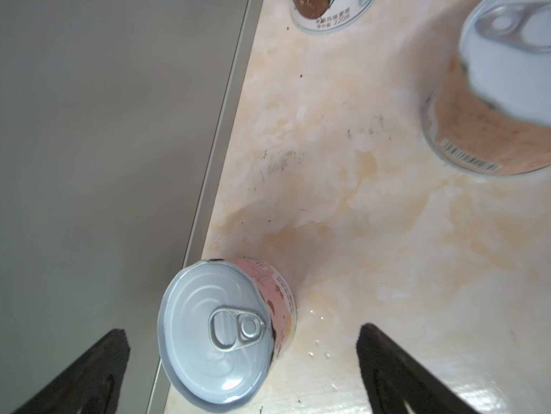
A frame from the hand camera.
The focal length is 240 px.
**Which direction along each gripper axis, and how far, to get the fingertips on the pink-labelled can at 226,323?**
left by 0.7 centimeters, then down by 3.0 centimeters, then forward by 3.0 centimeters

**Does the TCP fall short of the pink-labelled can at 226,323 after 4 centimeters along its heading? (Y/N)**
N

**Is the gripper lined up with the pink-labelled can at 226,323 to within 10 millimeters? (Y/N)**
N

